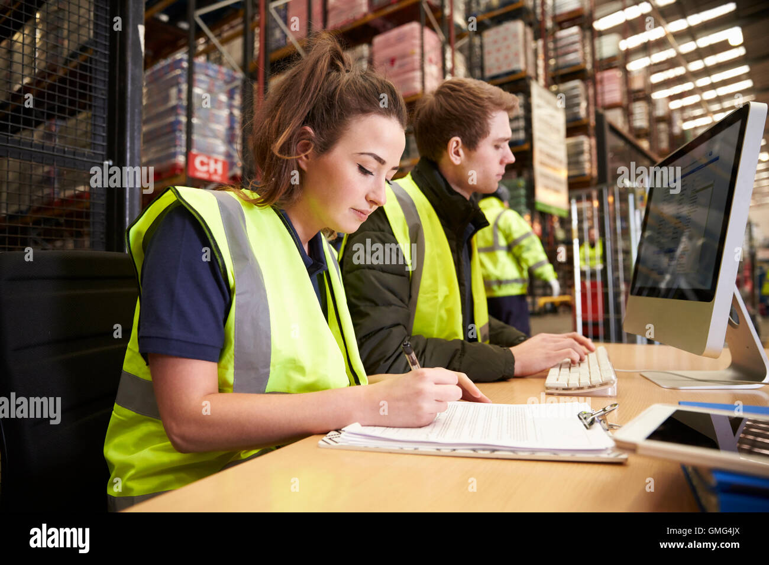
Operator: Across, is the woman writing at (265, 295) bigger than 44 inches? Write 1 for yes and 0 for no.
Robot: 0
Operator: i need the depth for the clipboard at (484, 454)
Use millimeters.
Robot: 671 millimeters
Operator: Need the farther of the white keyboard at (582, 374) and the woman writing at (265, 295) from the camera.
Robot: the white keyboard
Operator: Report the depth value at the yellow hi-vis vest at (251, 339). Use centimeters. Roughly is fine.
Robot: 80 centimeters
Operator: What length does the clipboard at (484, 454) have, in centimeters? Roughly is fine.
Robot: 32 centimeters
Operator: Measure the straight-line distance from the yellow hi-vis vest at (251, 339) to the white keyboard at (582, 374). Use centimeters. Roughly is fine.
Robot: 56 centimeters
